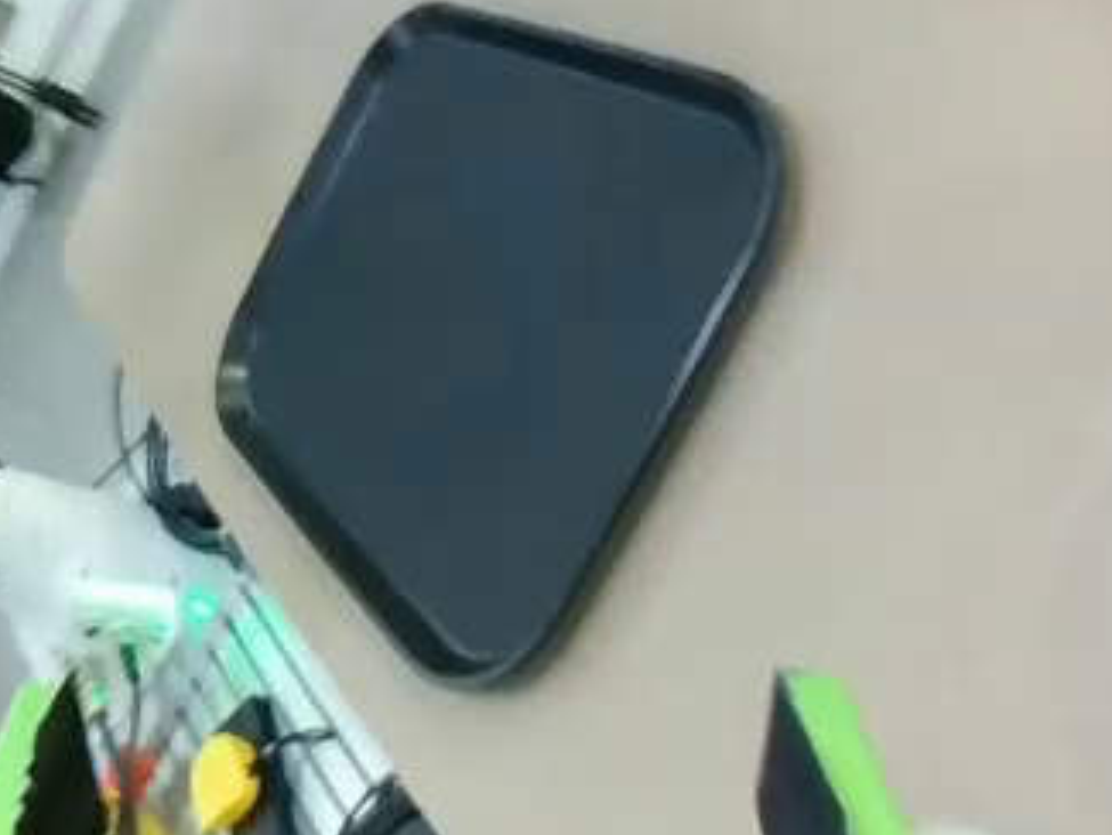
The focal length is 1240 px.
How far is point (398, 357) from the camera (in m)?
0.589
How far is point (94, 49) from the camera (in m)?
4.092
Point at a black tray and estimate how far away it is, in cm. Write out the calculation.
Location: (511, 268)
Opposite edges: (345, 579), (623, 53)
Span in the image = √((623 − 345)² + (579 − 53)²) = 595 px
Actual span ≈ 26.1 cm
Distance = focal length × actual span ÷ span in the image = 1240 × 26.1 ÷ 595 = 54.4 cm
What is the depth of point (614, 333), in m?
0.472
